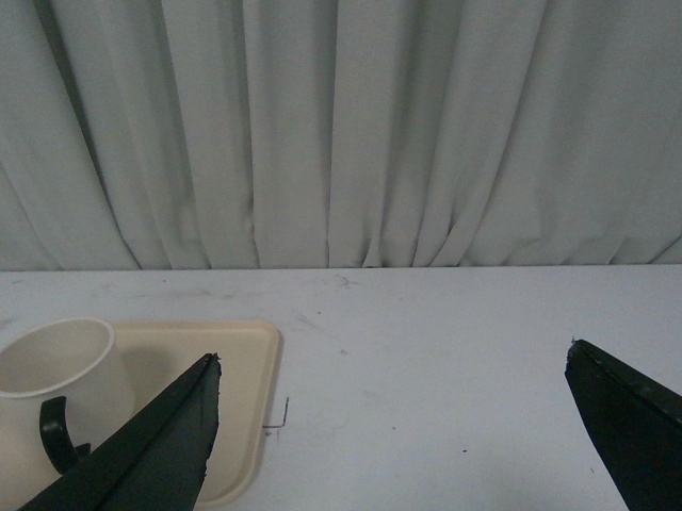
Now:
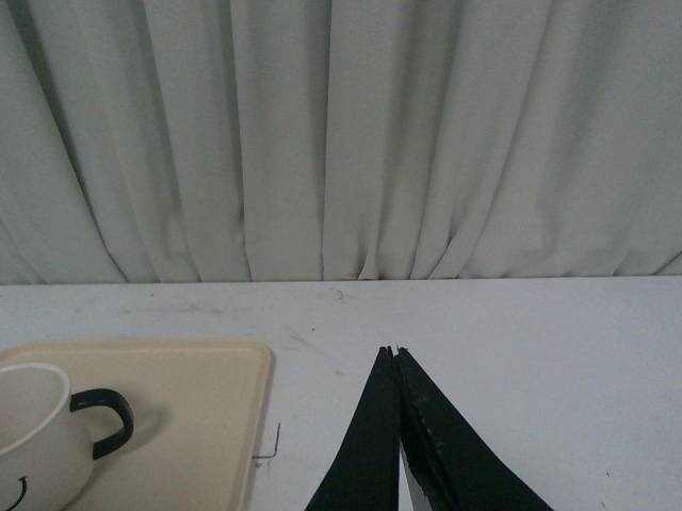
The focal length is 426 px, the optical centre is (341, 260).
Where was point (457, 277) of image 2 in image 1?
[458, 265]
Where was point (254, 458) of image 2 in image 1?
[264, 427]
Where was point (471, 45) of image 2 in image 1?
[470, 39]
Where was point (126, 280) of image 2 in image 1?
[139, 267]
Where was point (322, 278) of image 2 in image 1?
[327, 265]
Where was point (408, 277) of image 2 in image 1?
[410, 264]
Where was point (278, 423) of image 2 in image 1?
[286, 397]
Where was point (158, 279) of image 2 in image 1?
[170, 266]
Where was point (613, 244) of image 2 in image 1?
[609, 233]
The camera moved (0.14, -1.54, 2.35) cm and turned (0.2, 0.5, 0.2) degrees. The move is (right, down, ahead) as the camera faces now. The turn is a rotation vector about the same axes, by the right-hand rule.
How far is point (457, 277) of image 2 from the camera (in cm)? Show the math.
Same point in image 1: (458, 265)
Lens distortion: small
Corrected for the turn = (458, 265) rotated by (-0.2, -0.5, -0.2) degrees = (454, 266)
Shift in y = 266 - 277 = -11 px
Pixels from centre = 266 - 260 = 6 px
Depth = (focal length * move down - pixels from centre * move ahead) / shift = (426 * (-1.54) - 6 * 2.35) / (-11) = (-656.04 - 14.1) / (-11) = -670.14 / (-11) = 60.9 cm
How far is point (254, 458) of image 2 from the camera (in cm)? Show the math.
Same point in image 1: (264, 427)
Lens distortion: small
Corrected for the turn = (264, 427) rotated by (-0.2, -0.5, -0.2) degrees = (261, 429)
Shift in y = 429 - 458 = -29 px
Pixels from centre = 429 - 260 = 169 px
Depth = (focal length * move down - pixels from centre * move ahead) / shift = (426 * (-1.54) - 169 * 2.35) / (-29) = (-656.04 - 397.15) / (-29) = -1053.19 / (-29) = 36.3 cm
